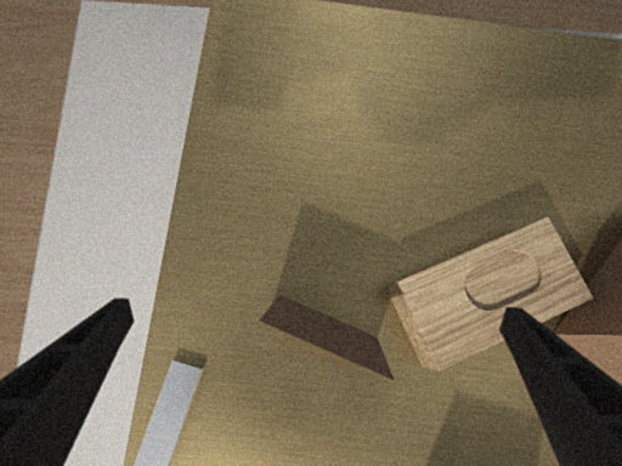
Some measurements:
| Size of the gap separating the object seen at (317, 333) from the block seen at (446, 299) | 1.6 cm |
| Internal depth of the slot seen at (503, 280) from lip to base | 0.3 cm |
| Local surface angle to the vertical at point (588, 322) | 0° |
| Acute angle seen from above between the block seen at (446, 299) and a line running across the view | 23° |
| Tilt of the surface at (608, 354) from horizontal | 90° |
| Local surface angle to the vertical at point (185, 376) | 90° |
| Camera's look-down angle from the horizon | 77° |
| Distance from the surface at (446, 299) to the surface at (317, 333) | 7.0 cm |
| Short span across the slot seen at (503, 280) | 2.4 cm |
